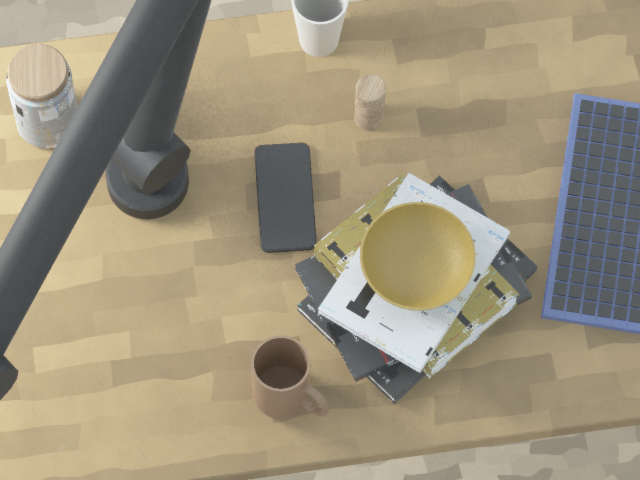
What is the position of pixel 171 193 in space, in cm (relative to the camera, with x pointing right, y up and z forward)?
(-18.1, 5.7, 318.5)

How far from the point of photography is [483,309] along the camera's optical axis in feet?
10.17

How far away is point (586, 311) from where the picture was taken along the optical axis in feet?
10.34

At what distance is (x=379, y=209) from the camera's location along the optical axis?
314.7 cm

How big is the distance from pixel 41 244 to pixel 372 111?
1.894 ft

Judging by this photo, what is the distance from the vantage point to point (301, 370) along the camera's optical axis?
3.12m

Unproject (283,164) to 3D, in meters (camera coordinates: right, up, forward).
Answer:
(-0.045, 0.094, 3.230)

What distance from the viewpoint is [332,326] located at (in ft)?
10.26

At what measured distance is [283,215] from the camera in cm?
320.4

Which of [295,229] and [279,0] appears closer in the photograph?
[295,229]

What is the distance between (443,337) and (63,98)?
1.767 feet

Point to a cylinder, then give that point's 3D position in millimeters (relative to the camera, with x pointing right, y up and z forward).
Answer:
(370,102), at (62, 168, 3177)

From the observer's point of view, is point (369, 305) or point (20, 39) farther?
point (20, 39)

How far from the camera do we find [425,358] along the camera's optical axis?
3064mm

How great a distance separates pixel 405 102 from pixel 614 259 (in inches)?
13.09

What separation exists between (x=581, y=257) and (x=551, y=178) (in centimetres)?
11.7

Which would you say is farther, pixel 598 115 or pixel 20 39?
pixel 20 39

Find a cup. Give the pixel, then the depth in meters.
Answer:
(319, 24), 3.186 meters

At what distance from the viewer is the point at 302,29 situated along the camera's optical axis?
10.578 feet
